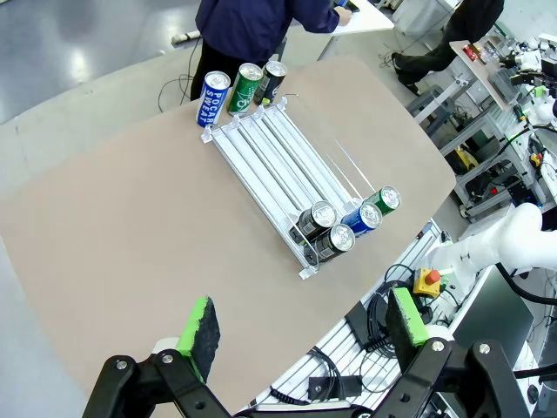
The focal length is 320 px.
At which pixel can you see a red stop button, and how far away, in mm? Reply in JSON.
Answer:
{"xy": [429, 279], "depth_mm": 837}

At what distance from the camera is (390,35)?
306.6 centimetres

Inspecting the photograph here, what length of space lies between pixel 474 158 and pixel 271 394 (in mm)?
2392

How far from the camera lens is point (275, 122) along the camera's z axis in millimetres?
754

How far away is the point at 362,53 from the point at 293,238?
264.1 centimetres

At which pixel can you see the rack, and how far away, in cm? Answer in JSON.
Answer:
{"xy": [278, 162], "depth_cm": 71.2}

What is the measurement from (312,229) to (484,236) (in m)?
0.586

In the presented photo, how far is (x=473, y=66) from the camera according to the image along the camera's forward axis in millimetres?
1490

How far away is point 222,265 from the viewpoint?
584 mm

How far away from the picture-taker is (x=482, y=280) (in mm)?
948

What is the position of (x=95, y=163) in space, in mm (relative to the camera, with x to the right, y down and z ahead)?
(-371, -100, 559)

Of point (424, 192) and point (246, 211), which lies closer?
point (246, 211)

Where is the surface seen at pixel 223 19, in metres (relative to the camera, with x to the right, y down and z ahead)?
(-0.172, -0.602, 0.846)

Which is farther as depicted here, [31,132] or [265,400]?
[31,132]

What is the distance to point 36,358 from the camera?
3.156 feet

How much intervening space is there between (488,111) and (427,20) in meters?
2.244

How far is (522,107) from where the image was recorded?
1728mm

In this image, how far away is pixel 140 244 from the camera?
540mm
